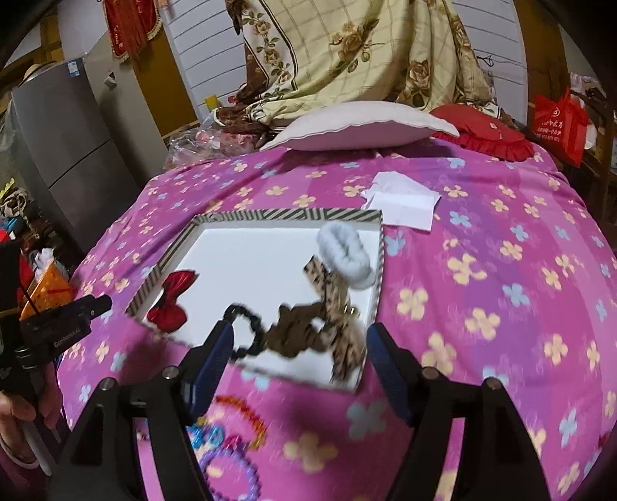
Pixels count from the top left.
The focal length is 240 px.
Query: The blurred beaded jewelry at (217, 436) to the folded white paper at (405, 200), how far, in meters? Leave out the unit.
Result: 0.384
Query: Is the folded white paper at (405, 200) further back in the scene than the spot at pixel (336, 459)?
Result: yes
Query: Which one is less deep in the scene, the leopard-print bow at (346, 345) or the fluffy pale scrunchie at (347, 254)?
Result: leopard-print bow
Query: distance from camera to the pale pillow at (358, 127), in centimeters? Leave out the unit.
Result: 40.9
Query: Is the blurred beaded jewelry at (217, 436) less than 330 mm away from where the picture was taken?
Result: yes
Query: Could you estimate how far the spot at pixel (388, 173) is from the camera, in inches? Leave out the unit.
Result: 15.3
